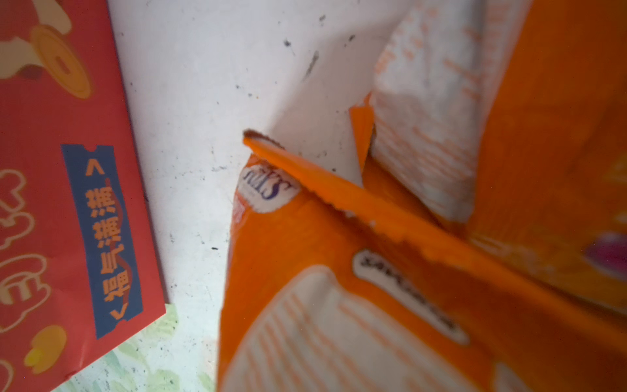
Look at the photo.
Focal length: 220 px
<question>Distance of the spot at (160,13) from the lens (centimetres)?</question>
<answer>~11.1 centimetres</answer>
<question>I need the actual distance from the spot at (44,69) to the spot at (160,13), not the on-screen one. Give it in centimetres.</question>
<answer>~5.6 centimetres</answer>
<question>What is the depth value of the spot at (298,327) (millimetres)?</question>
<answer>~44 millimetres</answer>
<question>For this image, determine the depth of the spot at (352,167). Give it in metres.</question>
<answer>~0.097 metres</answer>
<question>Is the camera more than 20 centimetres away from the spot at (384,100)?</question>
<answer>No</answer>
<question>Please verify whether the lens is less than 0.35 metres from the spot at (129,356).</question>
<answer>Yes</answer>
